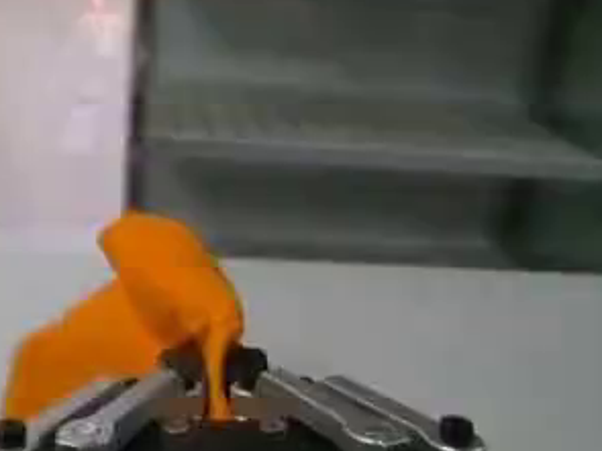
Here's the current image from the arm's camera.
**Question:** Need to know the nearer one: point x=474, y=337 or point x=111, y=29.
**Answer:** Point x=474, y=337.

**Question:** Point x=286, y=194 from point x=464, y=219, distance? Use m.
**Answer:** 0.45 m.

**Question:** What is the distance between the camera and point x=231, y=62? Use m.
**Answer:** 1.51 m.

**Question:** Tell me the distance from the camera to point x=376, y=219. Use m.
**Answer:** 1.72 m.

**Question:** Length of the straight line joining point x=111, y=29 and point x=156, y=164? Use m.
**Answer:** 0.37 m.

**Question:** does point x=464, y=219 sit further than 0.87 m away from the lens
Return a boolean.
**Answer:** True

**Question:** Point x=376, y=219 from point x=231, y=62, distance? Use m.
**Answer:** 0.53 m.

